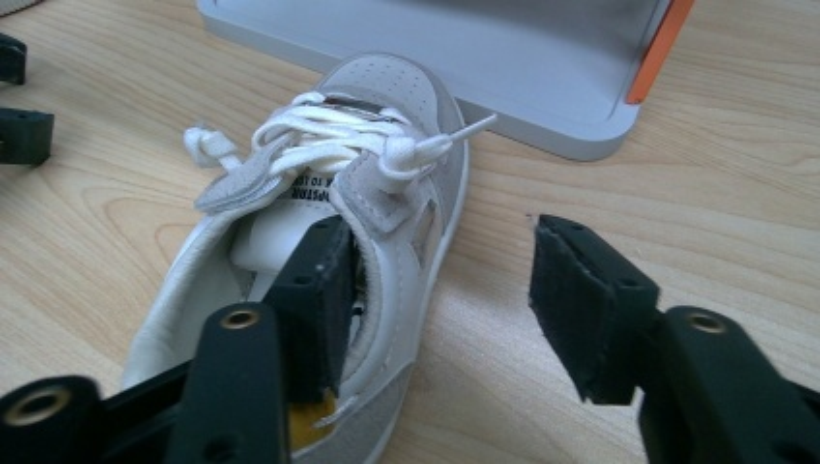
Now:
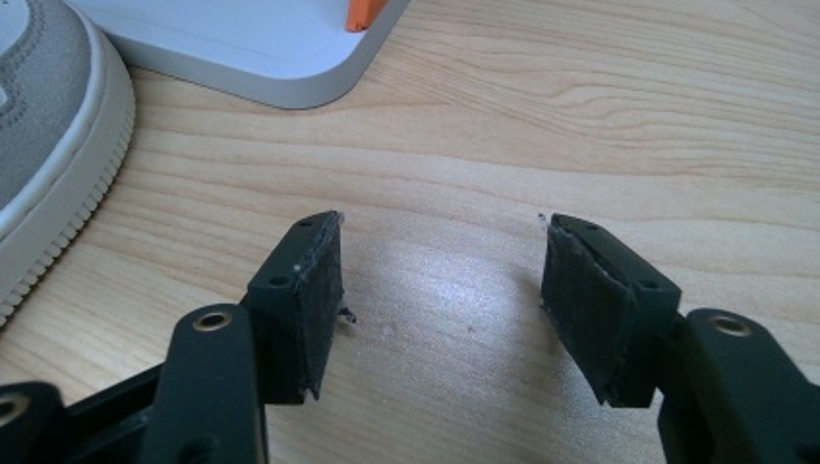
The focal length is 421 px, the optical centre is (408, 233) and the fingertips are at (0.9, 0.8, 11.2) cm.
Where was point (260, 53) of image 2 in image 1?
[559, 116]
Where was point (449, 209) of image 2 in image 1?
[720, 253]
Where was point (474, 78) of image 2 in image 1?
[719, 145]
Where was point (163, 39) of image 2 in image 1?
[484, 100]
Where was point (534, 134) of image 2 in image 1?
[779, 196]
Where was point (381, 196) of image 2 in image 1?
[665, 237]
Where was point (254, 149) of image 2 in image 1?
[556, 191]
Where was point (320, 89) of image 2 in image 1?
[607, 148]
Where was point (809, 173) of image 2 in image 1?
out of view
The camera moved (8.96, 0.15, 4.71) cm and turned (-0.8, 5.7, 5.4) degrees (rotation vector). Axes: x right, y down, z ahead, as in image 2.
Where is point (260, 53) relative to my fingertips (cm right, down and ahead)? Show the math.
In image 1: (559, 116)
Lens distortion: small
Without the rotation = (559, 116) rotated by (0.8, -5.7, -5.4) degrees = (502, 102)
Shift in x = 502 - 260 = 242 px
Pixels from centre = 502 - 408 = 94 px
Depth = (focal length · move right - pixels from centre · move ahead) / shift = (421 · 8.96 - 94 · 4.71) / 242 = (3772.16 - 442.74) / 242 = 3329.42 / 242 = 13.8 cm
Right of the camera = (x - centre x) · depth / focal length = (260 - 408) · 13.8 / 421 = -4.9 cm
Down from the camera = (y - centre y) · depth / focal length = (53 - 233) · 13.8 / 421 = -5.9 cm
From the fingertips = (right, down, depth) - fingertips = (-4.9, -5.9, 13.8) - (0.9, 0.8, 11.2) = (-5.8, -6.7, 2.6) cm
Is that point where the fingertips would close? no
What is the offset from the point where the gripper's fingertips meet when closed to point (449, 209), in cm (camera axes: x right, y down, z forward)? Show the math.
In image 1: (720, 253)
Lens distortion: small
Without the rotation = (720, 253) rotated by (0.8, -5.7, -5.4) degrees = (660, 220)
Shift in x = 660 - 449 = 211 px
Pixels from centre = 660 - 408 = 252 px
Depth = (focal length · move right - pixels from centre · move ahead) / shift = (421 · 8.96 - 252 · 4.71) / 211 = (3772.16 - 1186.92) / 211 = 2585.24 / 211 = 12.3 cm
Right of the camera = (x - centre x) · depth / focal length = (449 - 408) · 12.3 / 421 = 1.2 cm
Down from the camera = (y - centre y) · depth / focal length = (209 - 233) · 12.3 / 421 = -0.7 cm
From the fingertips = (right, down, depth) - fingertips = (1.2, -0.7, 12.3) - (0.9, 0.8, 11.2) = (0.3, -1.5, 1.1) cm
Is that point where the fingertips would close? maybe
